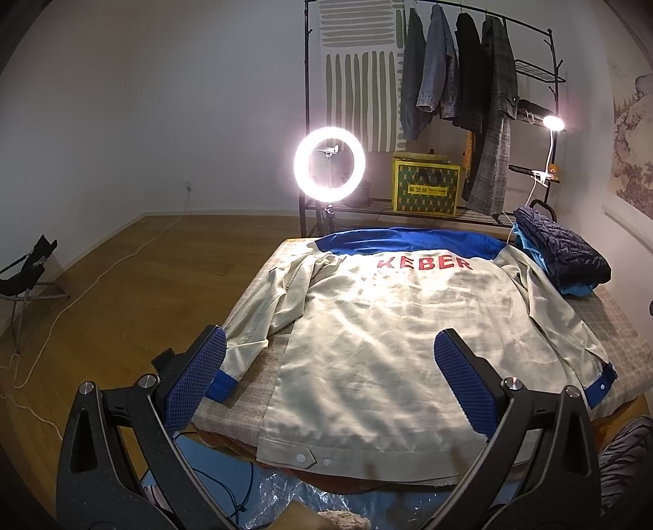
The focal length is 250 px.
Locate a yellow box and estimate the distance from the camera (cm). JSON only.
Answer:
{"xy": [427, 188], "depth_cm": 114.8}

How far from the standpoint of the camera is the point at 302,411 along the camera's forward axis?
32.5 cm

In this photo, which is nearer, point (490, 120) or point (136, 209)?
point (490, 120)

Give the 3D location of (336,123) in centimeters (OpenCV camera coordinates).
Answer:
(4.4, -69.7, 114.3)

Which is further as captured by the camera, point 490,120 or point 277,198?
point 277,198

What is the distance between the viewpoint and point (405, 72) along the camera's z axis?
800 millimetres

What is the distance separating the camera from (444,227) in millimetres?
1210

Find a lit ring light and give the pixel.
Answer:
(329, 163)

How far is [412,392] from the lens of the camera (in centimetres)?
33.1

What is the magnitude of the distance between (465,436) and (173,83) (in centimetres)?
262.3

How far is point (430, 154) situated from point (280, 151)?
100.3cm

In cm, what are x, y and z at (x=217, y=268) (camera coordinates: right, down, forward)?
(-60.2, 3.9, 129.1)

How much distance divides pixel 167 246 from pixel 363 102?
1590 mm

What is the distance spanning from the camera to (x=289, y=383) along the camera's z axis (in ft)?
1.219

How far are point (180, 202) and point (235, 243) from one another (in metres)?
0.998

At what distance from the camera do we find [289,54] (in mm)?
1248

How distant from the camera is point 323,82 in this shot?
1048 mm

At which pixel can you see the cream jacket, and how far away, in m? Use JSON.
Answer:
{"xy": [388, 326], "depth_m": 0.462}

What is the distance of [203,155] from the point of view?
174.8 cm

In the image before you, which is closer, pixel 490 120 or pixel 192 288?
pixel 490 120
